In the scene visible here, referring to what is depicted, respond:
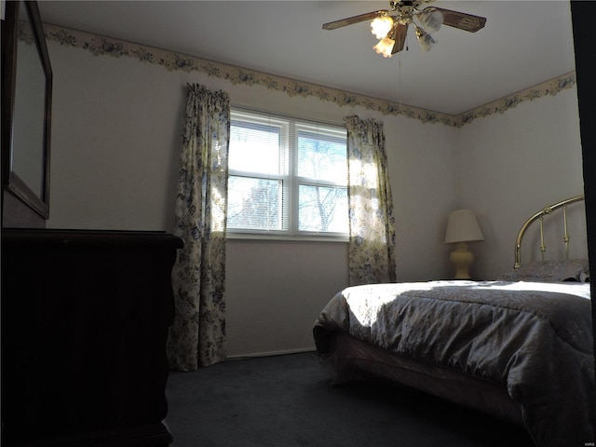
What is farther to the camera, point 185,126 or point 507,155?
point 507,155

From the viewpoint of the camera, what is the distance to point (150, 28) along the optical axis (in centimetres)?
323

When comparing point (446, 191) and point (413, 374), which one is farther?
point (446, 191)

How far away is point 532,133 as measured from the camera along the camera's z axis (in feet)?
13.9

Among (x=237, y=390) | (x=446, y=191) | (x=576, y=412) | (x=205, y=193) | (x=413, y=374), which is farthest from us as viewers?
(x=446, y=191)

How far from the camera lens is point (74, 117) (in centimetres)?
321

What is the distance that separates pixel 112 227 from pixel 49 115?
1365mm

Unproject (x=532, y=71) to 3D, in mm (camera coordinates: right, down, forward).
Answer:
(2082, -1354, 3900)

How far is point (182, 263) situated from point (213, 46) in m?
1.73

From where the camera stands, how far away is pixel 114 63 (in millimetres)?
3373

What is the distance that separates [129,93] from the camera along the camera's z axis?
134 inches

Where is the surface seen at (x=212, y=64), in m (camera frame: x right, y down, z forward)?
(-0.73, -1.36, 3.75)

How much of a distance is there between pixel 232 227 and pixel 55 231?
2754 millimetres

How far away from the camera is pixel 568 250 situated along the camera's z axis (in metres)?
3.81

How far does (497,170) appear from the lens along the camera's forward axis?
455cm

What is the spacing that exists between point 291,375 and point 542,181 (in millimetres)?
2957

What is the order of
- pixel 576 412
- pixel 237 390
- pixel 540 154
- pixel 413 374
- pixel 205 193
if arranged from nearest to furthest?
pixel 576 412
pixel 413 374
pixel 237 390
pixel 205 193
pixel 540 154

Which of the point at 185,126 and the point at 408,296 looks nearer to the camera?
the point at 408,296

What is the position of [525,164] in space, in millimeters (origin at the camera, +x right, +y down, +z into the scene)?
(2222, -577, 4281)

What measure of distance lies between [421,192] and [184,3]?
9.78 feet

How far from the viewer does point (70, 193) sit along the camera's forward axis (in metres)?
3.15

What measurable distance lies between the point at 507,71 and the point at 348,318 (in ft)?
9.02

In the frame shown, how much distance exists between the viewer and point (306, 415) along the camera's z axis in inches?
88.2
